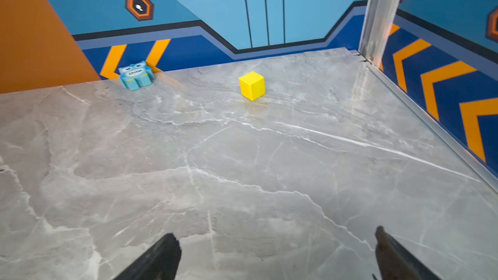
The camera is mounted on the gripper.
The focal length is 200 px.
Shift needed to aim at the little blue toy, excluding any forward motion? Use a full sentence. Lining up the fingers on the little blue toy means moving them 26.1 cm to the left and 0.5 cm up.
From fingertips to the small yellow cube, what's the distance? Use a full sentence. The gap from the gripper tips to the small yellow cube is around 25.0 cm.
Tell me the distance from the viewpoint to the little blue toy. Use a full sentence. The z-distance from the camera to the little blue toy is 37.0 cm.
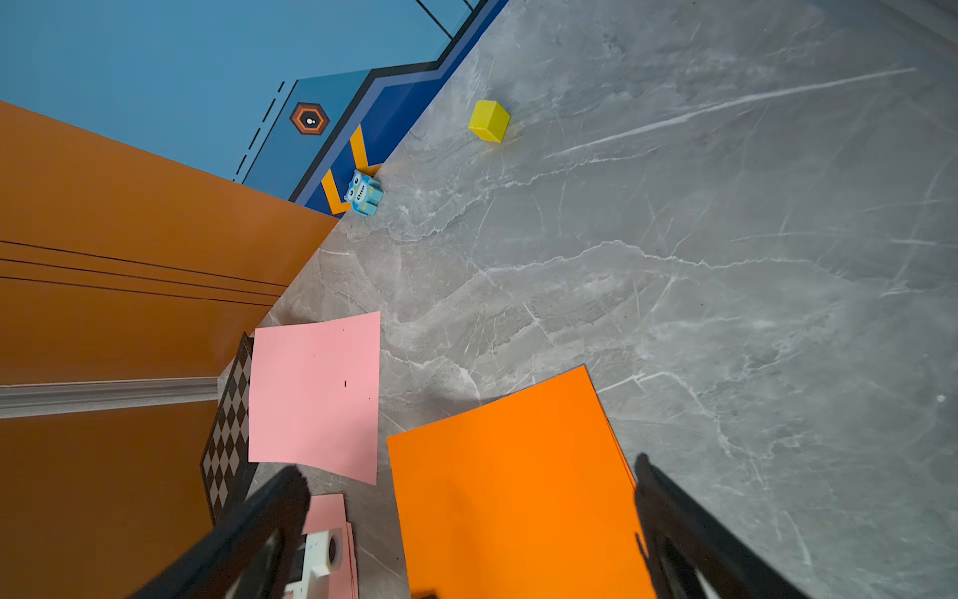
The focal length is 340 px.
Shift needed to aim at the small yellow cube, excluding any forward motion? Use a full sentence. Lining up the fingers on the small yellow cube means moving them 2.0 cm to the right and 8.4 cm up.
Tell me the distance from the viewpoint to the small yellow cube. Use a full sentence. The z-distance from the camera to the small yellow cube is 35.5 cm.
